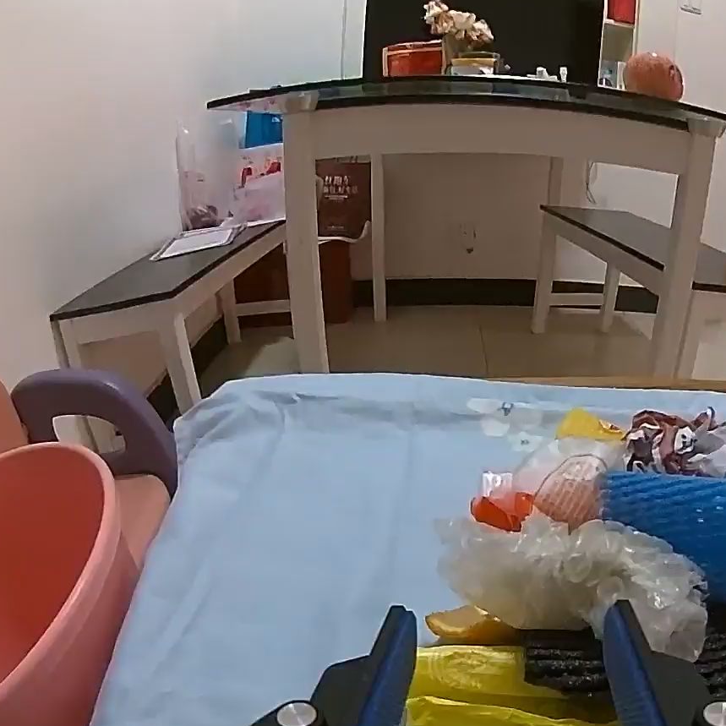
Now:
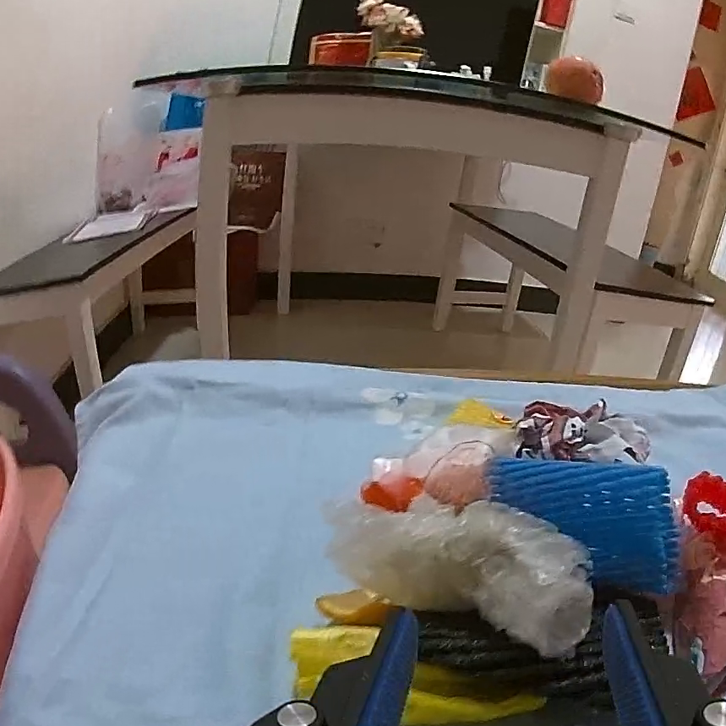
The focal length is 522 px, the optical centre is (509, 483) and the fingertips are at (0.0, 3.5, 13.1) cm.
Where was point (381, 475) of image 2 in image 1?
[491, 490]
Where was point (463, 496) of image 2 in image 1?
[575, 512]
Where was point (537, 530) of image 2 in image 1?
[653, 550]
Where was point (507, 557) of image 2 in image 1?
[623, 578]
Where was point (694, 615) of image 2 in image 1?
out of view
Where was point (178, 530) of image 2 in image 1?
[282, 546]
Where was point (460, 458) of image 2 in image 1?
[571, 472]
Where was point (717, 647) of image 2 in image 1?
out of view
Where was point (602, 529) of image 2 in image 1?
[715, 546]
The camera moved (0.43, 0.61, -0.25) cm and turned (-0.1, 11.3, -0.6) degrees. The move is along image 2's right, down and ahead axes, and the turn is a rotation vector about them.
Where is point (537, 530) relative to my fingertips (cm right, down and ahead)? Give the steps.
In image 1: (653, 550)
Lens distortion: too large to triangulate
Depth ≈ 17.7 cm
Right of the camera = (x − centre x) × depth / focal length = (537 − 509) × 17.7 / 522 = 0.9 cm
Down from the camera = (y − centre y) × depth / focal length = (530 − 483) × 17.7 / 522 = 1.6 cm
Offset = (right, down, depth) − fingertips = (0.9, 1.6, 17.7) − (0.0, 3.5, 13.1) = (0.9, -1.9, 4.6) cm
Between the fingers? no
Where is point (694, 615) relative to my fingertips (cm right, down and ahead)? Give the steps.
In image 1: out of view, so can't triangulate
Depth ≈ 21.5 cm
Right of the camera ≈ 8.2 cm
Down from the camera ≈ 5.8 cm
Offset = (right, down, depth) − fingertips = (8.2, 5.8, 21.5) − (0.0, 3.5, 13.1) = (8.2, 2.3, 8.4) cm
Between the fingers? no
